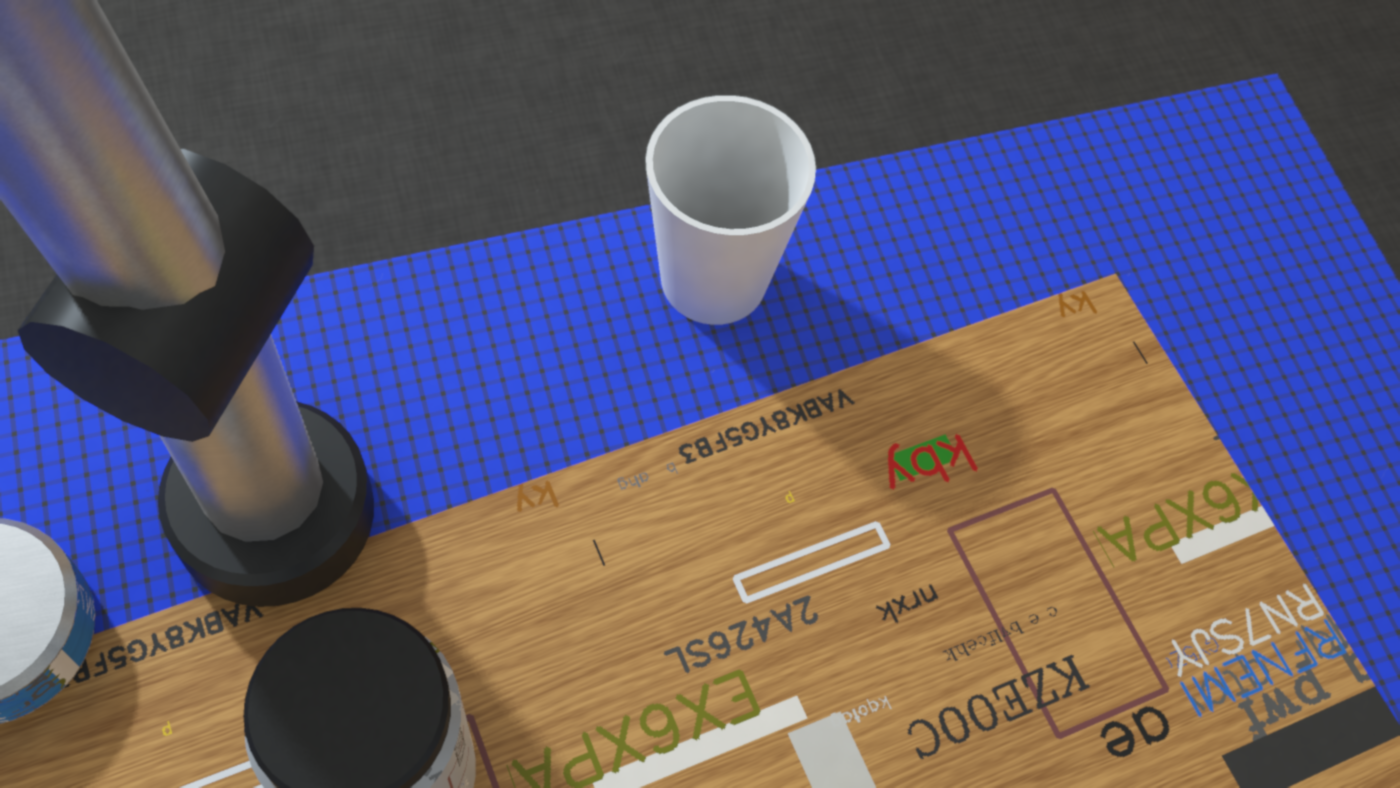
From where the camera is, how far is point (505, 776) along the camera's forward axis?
2.125 feet

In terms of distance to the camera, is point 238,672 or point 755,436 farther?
point 755,436

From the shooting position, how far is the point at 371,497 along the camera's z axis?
68.8 centimetres

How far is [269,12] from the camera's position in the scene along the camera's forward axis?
167.3 cm

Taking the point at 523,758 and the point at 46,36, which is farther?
the point at 523,758

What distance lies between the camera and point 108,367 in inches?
19.31

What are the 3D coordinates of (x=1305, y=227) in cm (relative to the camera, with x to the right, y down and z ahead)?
(32.9, -9.1, 81.4)

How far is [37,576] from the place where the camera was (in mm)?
638

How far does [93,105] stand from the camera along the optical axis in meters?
0.41

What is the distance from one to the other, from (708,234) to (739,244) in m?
0.02

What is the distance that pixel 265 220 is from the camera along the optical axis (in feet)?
1.67

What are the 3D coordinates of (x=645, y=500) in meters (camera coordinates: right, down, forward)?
(-0.026, 0.051, 0.712)

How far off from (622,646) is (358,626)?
0.15 metres

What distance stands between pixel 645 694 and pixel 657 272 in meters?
0.22

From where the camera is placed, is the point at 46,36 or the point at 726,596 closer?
the point at 46,36

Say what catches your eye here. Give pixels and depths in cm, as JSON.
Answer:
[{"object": "jar", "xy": [356, 708], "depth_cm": 54.2}]

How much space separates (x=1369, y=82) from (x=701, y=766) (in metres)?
1.43

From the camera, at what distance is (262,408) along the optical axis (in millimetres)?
565
